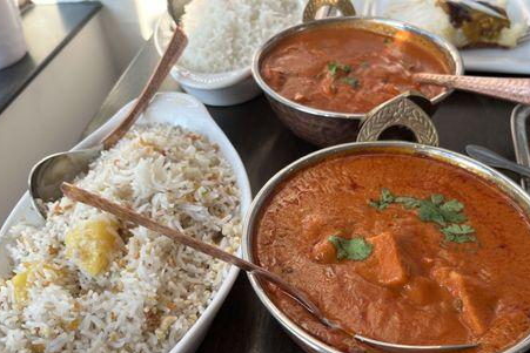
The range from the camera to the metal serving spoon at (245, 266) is 32.9 cm.
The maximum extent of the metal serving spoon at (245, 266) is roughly 21.5 cm.
